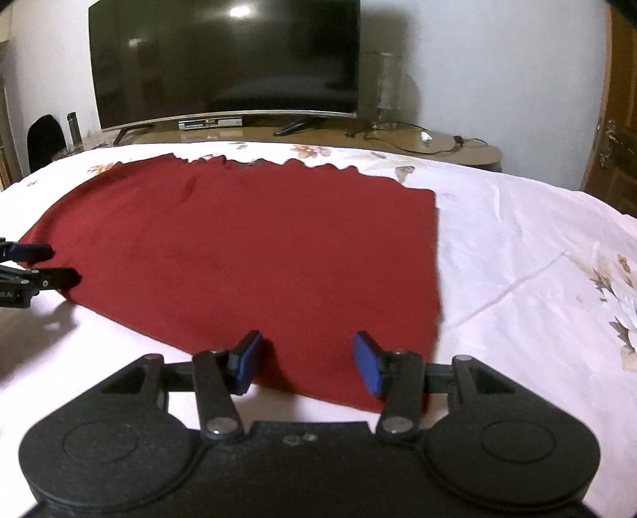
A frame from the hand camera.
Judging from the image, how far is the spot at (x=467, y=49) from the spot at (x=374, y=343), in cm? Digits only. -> 114.1
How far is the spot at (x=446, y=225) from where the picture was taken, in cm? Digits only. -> 27.1
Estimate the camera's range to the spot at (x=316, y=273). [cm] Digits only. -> 20.1
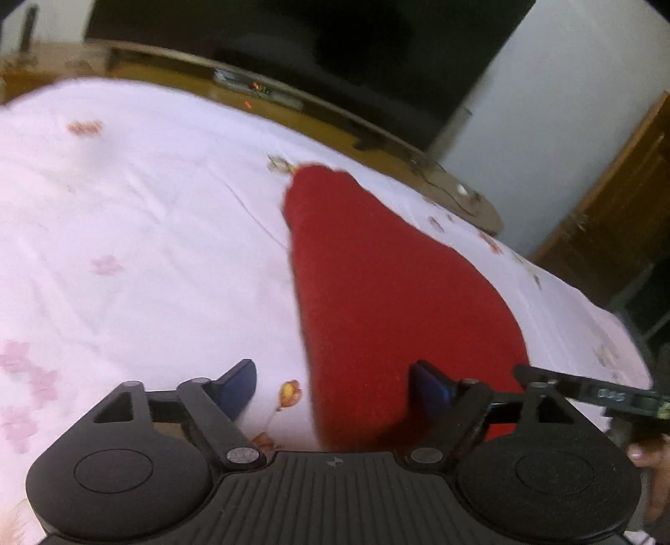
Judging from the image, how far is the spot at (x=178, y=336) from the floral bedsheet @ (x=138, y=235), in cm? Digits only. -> 6.6
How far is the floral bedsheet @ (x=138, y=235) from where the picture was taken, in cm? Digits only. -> 14.8
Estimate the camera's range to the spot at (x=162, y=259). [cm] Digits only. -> 15.0
